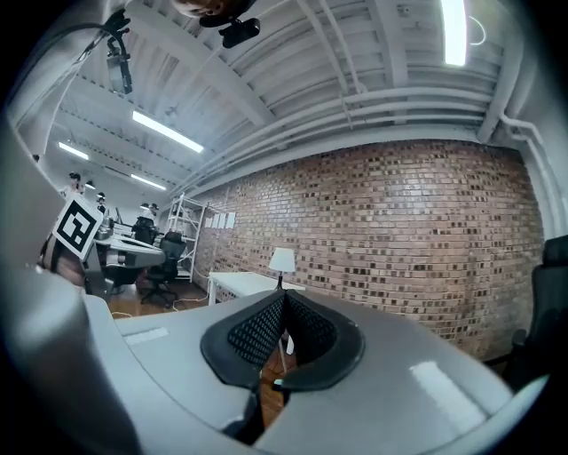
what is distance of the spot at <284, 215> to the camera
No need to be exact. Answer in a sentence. The distance from the camera to the spot at <284, 215> comes out to 1.7 m.
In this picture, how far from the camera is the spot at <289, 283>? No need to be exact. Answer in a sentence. Judging by eye, the spot at <289, 283> is 1.4 m from the camera.
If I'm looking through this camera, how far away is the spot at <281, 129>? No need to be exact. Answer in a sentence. The camera sees the spot at <281, 129> at a depth of 1.9 m.
